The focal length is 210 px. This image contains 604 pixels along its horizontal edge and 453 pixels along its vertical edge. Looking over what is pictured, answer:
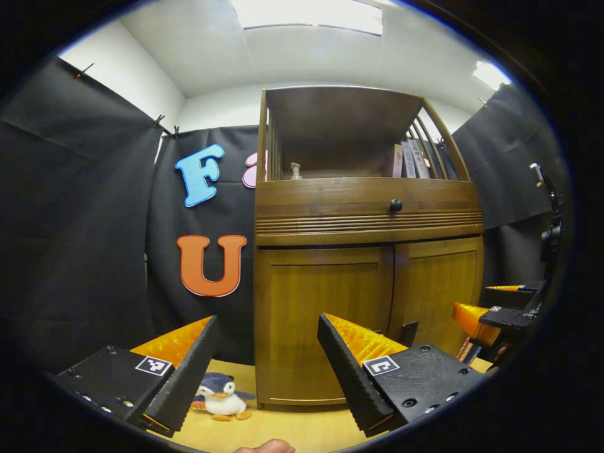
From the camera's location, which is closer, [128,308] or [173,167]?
[128,308]

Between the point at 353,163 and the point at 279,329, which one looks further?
the point at 353,163

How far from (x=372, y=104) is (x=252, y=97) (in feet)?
3.94

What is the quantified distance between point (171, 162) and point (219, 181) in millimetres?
304

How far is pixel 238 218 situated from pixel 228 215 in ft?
0.15

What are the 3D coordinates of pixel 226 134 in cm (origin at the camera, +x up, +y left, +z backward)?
(57.7, 39.2, -93.6)

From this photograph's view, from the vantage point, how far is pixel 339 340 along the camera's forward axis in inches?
3.94

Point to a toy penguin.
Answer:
(219, 396)

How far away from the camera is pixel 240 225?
0.76 metres

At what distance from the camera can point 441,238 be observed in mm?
338

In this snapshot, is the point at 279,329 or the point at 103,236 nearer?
the point at 279,329

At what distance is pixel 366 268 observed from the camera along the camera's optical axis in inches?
13.10

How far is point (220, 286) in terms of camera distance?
2.266ft

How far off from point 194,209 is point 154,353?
31.60 inches

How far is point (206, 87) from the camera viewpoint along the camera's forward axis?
1311mm

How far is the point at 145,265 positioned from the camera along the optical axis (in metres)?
0.62

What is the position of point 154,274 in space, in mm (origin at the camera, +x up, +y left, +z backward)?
(-228, 601, -644)

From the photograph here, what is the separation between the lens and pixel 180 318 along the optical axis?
64.3 centimetres
